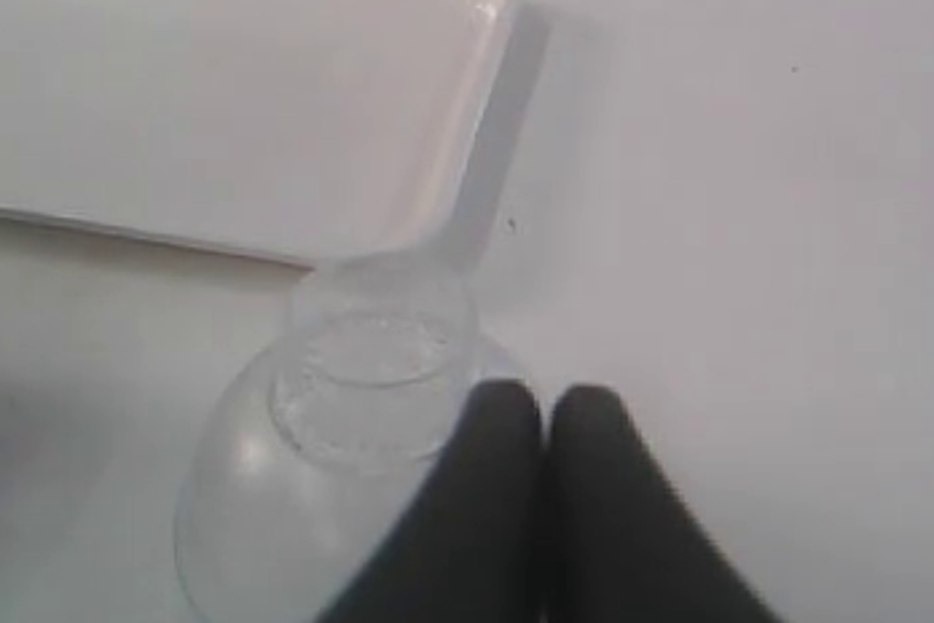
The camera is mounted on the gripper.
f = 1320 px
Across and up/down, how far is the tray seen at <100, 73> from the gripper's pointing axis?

To line the gripper up with the tray seen at <100, 73> in its own frame, it should move 0.147m left and 0.056m down.

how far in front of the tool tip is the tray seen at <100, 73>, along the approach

Along the gripper's pointing direction, the tray seen at <100, 73> lies ahead of the fingertips by 0.345m.

